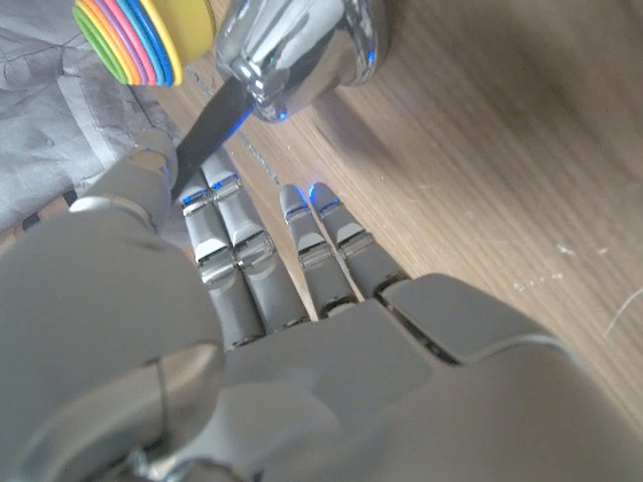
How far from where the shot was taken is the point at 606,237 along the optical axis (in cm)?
12.6

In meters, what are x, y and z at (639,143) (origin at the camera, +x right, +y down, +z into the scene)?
(0.094, -0.026, 0.103)

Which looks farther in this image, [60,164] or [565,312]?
[60,164]

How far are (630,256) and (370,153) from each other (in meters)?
0.121

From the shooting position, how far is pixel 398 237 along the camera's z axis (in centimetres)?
22.9

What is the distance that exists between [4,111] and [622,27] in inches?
30.74

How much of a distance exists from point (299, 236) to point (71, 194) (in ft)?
1.979

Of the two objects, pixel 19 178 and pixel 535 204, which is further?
pixel 19 178

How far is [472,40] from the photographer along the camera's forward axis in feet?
0.380

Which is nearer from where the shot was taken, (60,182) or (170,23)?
(170,23)

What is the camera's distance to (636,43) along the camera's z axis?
0.298ft

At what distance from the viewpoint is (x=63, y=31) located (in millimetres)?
534

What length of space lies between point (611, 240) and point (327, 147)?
0.509 feet

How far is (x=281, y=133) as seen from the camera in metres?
0.262

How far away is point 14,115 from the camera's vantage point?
486 mm

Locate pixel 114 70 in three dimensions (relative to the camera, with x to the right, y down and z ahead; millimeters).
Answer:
(-161, -122, 218)

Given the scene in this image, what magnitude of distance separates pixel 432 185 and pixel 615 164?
7.2 cm

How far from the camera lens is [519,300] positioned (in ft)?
0.587

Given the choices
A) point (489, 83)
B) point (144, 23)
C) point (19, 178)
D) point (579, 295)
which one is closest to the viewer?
point (489, 83)

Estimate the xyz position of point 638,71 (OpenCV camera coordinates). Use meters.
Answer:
(0.085, -0.042, 0.094)

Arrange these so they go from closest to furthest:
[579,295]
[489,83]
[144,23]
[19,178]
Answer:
1. [489,83]
2. [579,295]
3. [144,23]
4. [19,178]

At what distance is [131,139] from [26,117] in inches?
7.11

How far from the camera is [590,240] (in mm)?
132
